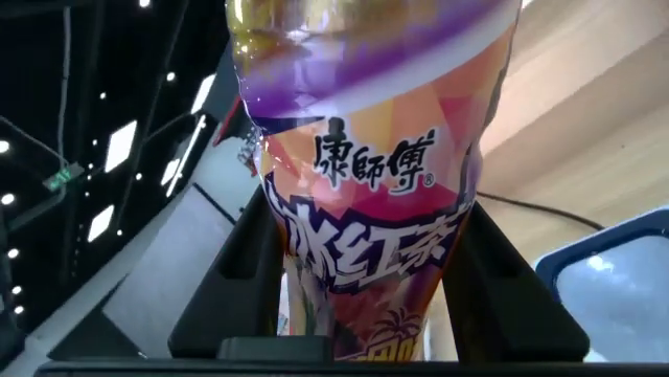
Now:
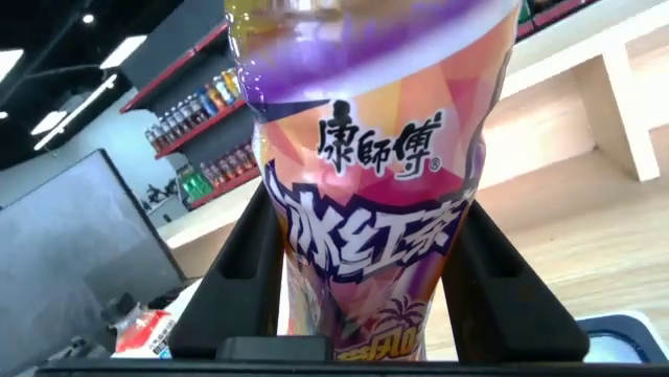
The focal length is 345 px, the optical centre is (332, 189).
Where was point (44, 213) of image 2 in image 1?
[172, 244]
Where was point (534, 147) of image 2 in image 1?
[589, 49]
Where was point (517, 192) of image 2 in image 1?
[580, 105]
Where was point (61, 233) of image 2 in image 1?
[188, 257]
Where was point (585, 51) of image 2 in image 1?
out of view
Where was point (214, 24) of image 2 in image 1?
hidden
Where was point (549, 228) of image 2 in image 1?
[617, 135]
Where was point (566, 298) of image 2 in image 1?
[638, 208]
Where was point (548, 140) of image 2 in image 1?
[603, 36]
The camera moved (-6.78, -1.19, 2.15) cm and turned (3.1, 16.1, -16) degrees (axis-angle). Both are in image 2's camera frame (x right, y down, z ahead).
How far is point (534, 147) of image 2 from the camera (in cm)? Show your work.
In image 1: (589, 49)
Lens distortion: small
Without the rotation = (589, 49) rotated by (-3.1, -16.1, 16) degrees = (480, 141)
Shift in x = 480 - 534 = -54 px
Pixels from centre = 480 - 332 = 148 px
Depth = (focal length * move right - pixels from centre * move ahead) / shift = (345 * (-6.78) - 148 * 2.15) / (-54) = (-2339.1 - 318.2) / (-54) = -2657.3 / (-54) = 49.2 cm
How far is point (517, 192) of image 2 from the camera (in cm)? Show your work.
In image 1: (580, 105)
Lens distortion: small
Without the rotation = (580, 105) rotated by (-3.1, -16.1, 16) degrees = (463, 183)
Shift in x = 463 - 517 = -54 px
Pixels from centre = 463 - 332 = 131 px
Depth = (focal length * move right - pixels from centre * move ahead) / shift = (345 * (-6.78) - 131 * 2.15) / (-54) = (-2339.1 - 281.65) / (-54) = -2620.75 / (-54) = 48.5 cm
